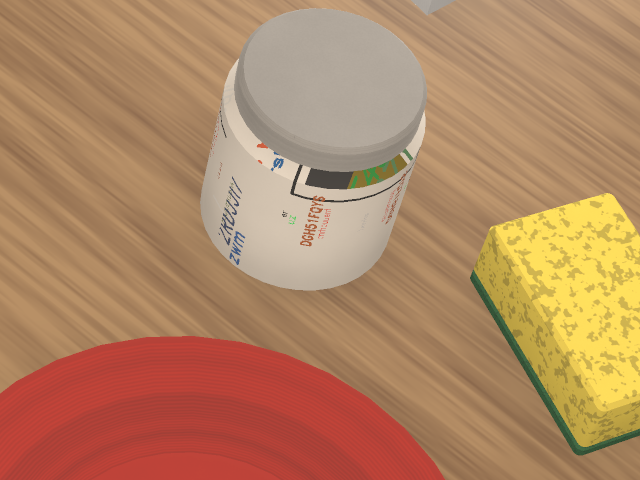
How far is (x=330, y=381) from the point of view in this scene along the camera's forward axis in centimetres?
84.1

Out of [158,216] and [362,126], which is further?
[158,216]

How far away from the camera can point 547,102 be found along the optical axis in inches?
38.56

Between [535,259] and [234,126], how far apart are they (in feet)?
0.466

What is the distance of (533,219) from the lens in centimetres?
88.5

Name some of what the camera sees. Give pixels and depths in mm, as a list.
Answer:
- sponge (571,313): 858 mm

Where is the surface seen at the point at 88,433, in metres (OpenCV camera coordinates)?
(-0.091, 0.076, 0.814)

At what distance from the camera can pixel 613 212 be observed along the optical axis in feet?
2.937

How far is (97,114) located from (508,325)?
8.16 inches

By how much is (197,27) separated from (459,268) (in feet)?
0.570

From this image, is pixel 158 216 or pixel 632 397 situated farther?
pixel 158 216

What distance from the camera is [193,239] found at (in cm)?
89.3

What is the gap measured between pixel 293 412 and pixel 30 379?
0.107 m

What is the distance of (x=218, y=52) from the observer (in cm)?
96.1

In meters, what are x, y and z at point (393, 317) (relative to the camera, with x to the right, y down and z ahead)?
(0.032, 0.033, 0.887)

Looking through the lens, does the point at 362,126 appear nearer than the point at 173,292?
Yes

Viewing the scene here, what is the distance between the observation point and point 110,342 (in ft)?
2.801

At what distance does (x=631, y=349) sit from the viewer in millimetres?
852
